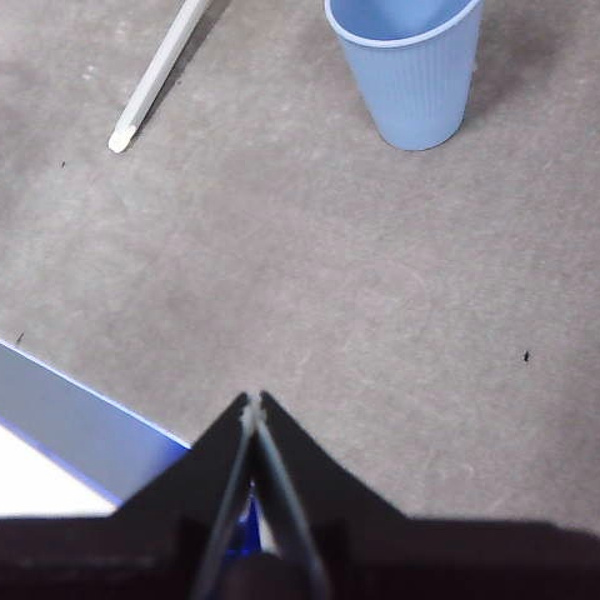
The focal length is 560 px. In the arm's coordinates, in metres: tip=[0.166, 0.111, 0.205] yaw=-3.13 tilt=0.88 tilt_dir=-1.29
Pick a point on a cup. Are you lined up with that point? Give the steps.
Cup: at (410, 49)
Spot straight below the gripper: (363, 507)
Offset right in the picture ≈ 0.054 m
Offset up in the picture ≈ 0.201 m
Picture right, in the arm's axes = (cos(yaw), sin(yaw)) = (cos(-3.13), sin(-3.13)) = (-1.000, -0.012)
Picture up, in the arm's axes = (-sin(yaw), cos(yaw)) = (0.012, -1.000)
Move = offset right × picture right + offset up × picture up = 0.054 × (-1.000, -0.012) + 0.201 × (0.012, -1.000) = (-0.052, -0.202) m
Target = tip + move = (0.166, 0.111) + (-0.052, -0.202) = (0.114, -0.091) m
Length of the move = √((-0.052)² + (-0.202)²) = 0.209 m
Lined up (within 0.02 m)? 0.209 ≥ 0.02, so no
